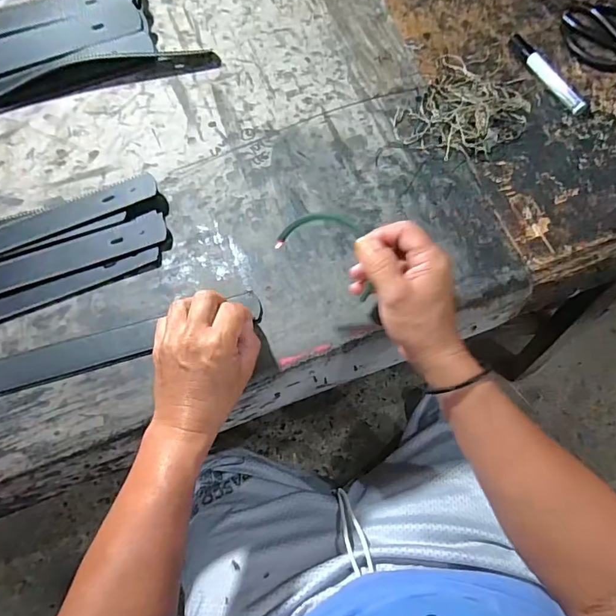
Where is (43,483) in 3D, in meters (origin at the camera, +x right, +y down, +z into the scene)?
(-0.243, 0.163, 0.425)

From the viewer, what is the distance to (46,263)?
488 millimetres

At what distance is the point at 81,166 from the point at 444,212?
0.416m

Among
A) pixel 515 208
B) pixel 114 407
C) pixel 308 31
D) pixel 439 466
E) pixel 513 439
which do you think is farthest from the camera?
pixel 308 31

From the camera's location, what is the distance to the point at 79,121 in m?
0.570

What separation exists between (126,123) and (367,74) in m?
0.297

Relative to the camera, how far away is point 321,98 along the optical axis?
0.555 metres

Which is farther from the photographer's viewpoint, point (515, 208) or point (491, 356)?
point (491, 356)

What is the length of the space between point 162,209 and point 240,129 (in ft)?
0.447

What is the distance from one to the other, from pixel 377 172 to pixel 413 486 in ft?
1.199

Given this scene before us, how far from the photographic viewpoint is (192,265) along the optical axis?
48.0cm

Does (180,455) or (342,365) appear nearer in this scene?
(180,455)

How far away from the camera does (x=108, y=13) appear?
0.584 meters

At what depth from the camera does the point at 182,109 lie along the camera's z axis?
0.565m

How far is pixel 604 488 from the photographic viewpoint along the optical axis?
30.9cm

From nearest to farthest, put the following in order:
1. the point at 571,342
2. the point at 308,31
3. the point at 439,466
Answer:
1. the point at 439,466
2. the point at 308,31
3. the point at 571,342

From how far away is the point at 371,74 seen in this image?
0.565 meters

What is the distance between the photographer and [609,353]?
1152 millimetres

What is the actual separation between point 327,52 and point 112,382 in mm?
472

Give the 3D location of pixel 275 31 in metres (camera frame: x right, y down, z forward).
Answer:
(-0.040, -0.357, 0.604)

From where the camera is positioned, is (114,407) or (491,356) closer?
(114,407)

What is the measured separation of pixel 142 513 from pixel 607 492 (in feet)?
1.120

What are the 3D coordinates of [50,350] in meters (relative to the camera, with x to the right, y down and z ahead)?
(-0.249, 0.042, 0.454)
